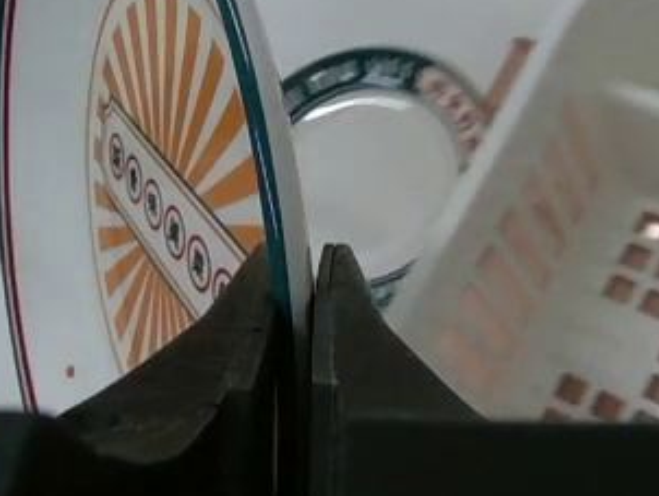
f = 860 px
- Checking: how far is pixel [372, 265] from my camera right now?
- The depth of pixel [372, 265] is 56.9 centimeters.
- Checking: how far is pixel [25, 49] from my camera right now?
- The depth of pixel [25, 49] is 24.3 centimeters.
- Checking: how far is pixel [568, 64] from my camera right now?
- The depth of pixel [568, 64] is 41.2 centimeters.
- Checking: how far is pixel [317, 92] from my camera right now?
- The depth of pixel [317, 92] is 62.7 centimeters.
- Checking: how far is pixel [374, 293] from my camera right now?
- The depth of pixel [374, 293] is 56.1 centimeters.
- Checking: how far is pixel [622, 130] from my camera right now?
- The depth of pixel [622, 130] is 45.9 centimeters.
